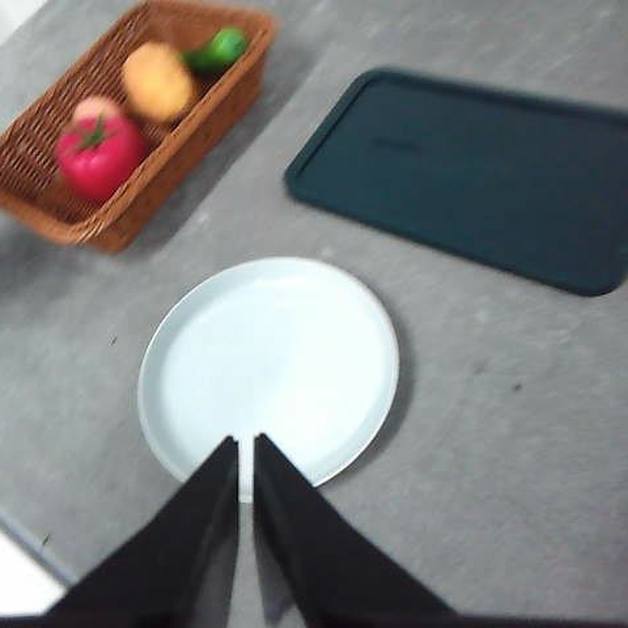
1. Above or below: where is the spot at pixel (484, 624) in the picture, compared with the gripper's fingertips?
The spot at pixel (484, 624) appears below the gripper's fingertips in the picture.
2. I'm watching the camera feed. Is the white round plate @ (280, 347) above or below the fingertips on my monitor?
In the picture, the white round plate @ (280, 347) is above the fingertips.
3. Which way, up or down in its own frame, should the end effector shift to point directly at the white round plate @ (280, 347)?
Shift down.
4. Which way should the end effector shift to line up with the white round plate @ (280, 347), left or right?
I'd say right.
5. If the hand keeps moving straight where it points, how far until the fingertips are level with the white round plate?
It's 11.2 inches.
